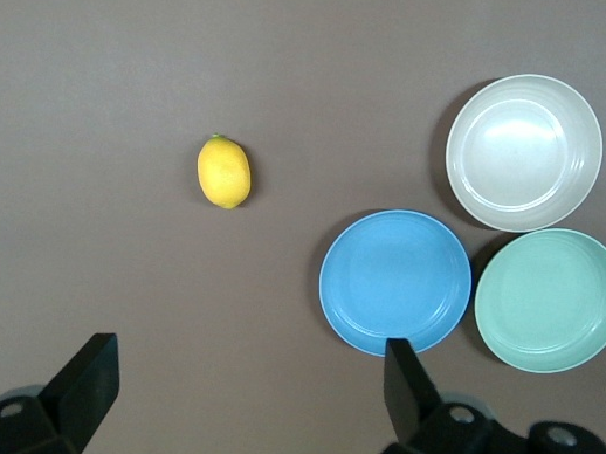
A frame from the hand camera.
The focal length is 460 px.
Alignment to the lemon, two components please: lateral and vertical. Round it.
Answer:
2 inches left and 2 inches up in the gripper's frame.
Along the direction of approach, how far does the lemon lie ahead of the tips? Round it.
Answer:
15 inches more.
